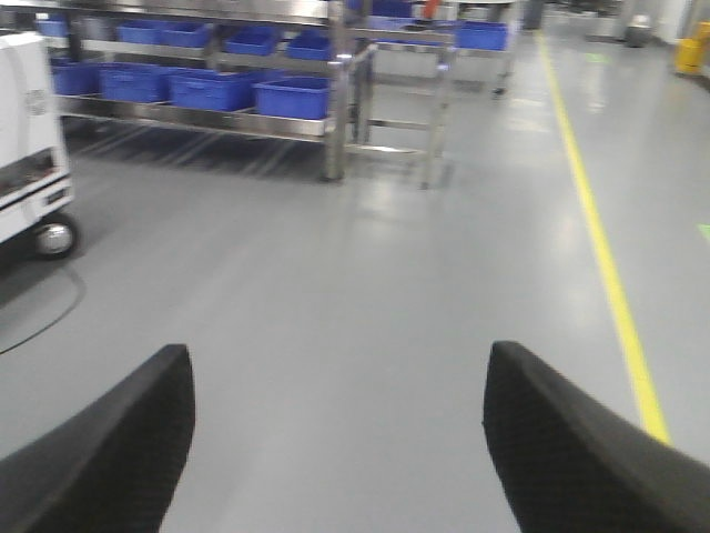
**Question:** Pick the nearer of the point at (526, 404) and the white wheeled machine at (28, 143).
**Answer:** The point at (526, 404).

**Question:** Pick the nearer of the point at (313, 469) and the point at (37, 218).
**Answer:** The point at (313, 469).

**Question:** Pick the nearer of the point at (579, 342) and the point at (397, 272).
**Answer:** The point at (579, 342).

